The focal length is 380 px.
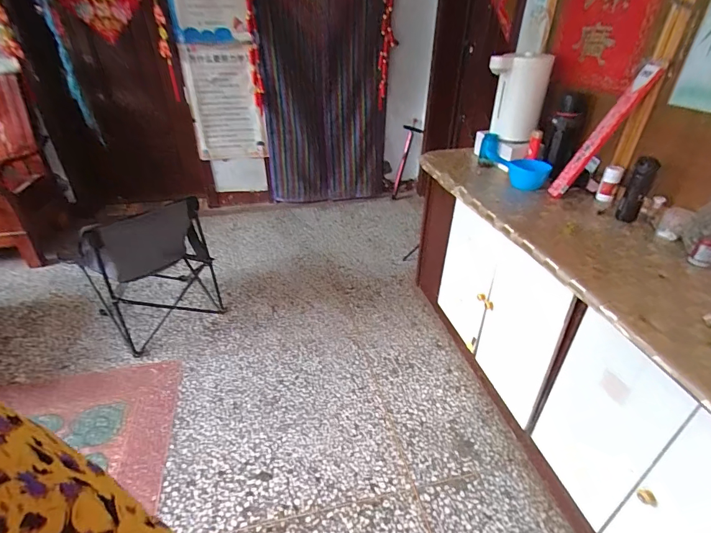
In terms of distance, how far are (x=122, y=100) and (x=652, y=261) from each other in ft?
8.675

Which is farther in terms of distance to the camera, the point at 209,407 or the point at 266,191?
the point at 266,191

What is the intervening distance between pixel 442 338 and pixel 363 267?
0.660 metres

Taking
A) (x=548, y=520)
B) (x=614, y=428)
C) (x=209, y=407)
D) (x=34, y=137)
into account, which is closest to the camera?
(x=614, y=428)

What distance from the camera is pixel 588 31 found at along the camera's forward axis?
149.3 centimetres

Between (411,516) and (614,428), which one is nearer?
(614,428)

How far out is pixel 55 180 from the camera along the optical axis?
2129 mm

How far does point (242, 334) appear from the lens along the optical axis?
68.84 inches

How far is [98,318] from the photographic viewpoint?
5.715 feet

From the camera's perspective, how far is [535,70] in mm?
1608

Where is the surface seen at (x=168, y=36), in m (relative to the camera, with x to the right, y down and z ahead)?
(-0.830, -1.021, 1.705)

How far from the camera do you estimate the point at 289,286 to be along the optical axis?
205.5 cm

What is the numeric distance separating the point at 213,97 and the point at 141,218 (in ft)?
2.670

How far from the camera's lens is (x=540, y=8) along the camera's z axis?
5.504 feet

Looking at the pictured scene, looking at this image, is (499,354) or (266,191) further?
(266,191)

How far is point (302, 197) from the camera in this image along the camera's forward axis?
109.24 inches

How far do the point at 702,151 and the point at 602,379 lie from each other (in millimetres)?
809

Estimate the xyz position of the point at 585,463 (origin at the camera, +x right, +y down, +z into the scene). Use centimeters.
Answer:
(64.4, 55.0, 107.2)

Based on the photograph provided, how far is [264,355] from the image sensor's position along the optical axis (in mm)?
1682

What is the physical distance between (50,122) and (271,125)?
3.847ft

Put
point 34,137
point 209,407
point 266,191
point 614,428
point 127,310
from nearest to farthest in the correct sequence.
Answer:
point 614,428
point 209,407
point 127,310
point 34,137
point 266,191

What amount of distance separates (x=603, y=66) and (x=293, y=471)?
6.127 ft

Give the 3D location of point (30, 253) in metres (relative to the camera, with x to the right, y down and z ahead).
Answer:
(-1.633, -0.067, 1.928)
